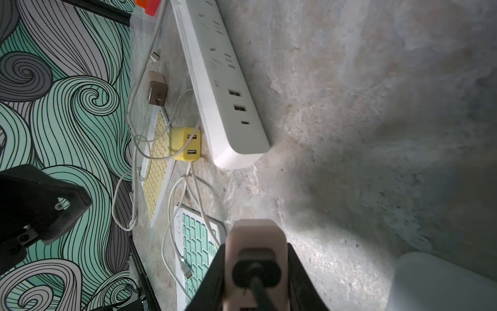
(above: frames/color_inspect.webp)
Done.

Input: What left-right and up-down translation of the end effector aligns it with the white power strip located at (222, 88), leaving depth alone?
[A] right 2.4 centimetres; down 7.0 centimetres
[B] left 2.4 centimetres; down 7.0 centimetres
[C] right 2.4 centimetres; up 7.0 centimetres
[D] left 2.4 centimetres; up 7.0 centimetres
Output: [D] left 2.4 centimetres; up 7.0 centimetres
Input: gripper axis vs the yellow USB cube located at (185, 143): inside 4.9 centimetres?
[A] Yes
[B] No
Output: [B] No
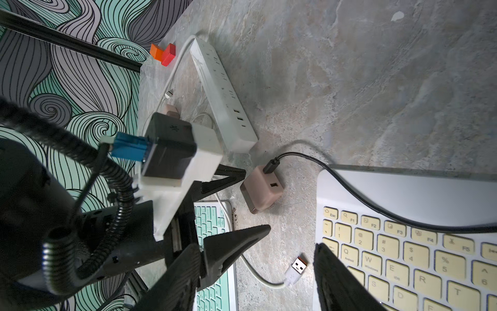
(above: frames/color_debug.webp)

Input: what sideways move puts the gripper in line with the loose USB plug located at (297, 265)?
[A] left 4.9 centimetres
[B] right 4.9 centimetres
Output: [B] right 4.9 centimetres
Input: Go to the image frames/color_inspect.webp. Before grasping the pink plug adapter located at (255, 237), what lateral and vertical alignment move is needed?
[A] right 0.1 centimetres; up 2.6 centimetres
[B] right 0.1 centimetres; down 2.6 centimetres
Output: [A] right 0.1 centimetres; up 2.6 centimetres
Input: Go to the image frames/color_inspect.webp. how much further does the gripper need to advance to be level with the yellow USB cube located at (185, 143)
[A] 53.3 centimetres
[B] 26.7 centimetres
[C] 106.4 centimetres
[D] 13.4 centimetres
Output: [D] 13.4 centimetres
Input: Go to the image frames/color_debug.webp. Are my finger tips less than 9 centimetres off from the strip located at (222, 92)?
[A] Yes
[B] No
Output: [B] No
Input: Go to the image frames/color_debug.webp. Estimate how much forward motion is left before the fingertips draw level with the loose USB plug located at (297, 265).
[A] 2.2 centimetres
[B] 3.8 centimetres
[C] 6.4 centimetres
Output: [C] 6.4 centimetres
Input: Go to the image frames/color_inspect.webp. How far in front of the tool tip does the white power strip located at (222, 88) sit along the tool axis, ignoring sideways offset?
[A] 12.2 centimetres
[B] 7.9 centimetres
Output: [B] 7.9 centimetres
